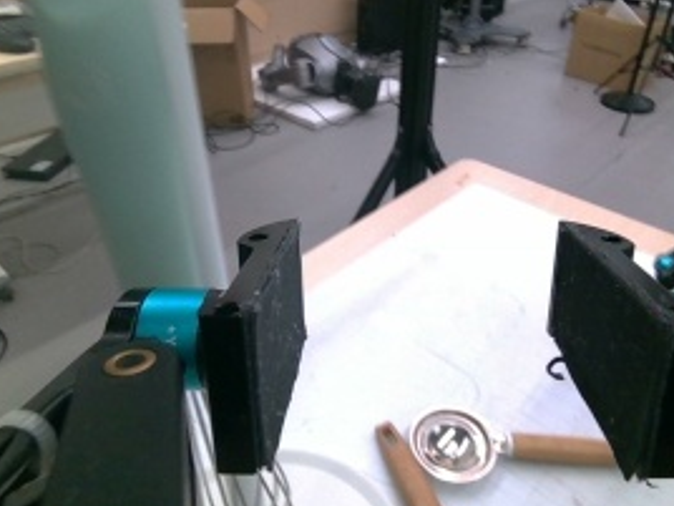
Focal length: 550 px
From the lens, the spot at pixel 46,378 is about 132.9 cm away.
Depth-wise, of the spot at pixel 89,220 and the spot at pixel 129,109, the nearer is the spot at pixel 129,109.
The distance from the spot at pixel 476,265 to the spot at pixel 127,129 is 55.7 cm.
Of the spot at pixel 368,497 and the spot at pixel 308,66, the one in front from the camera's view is the spot at pixel 368,497.
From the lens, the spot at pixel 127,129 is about 16.4 cm away.
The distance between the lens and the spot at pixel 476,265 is 66.6 cm.
